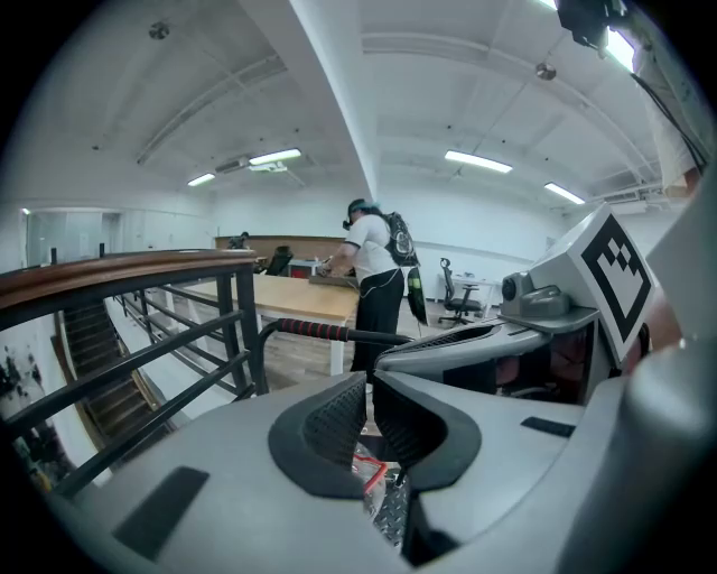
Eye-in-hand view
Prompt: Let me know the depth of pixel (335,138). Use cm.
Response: Around 130.2 cm.

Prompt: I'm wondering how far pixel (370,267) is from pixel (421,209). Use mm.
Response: Around 3364 mm.

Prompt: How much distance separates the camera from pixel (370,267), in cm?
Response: Around 115.3 cm.

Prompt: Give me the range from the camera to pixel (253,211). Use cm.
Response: Around 427.6 cm.

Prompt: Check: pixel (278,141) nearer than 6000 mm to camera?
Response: Yes.

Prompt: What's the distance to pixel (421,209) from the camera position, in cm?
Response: Around 370.8 cm.

